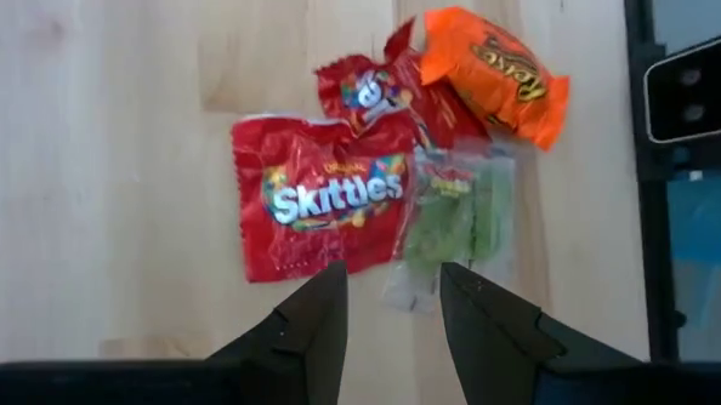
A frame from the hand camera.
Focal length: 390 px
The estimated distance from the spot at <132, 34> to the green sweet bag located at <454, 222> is 6.4 inches.
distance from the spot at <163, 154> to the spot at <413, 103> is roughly 4.2 inches
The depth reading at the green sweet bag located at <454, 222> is 7.3 inches.
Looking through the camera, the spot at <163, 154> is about 6.4 inches away.
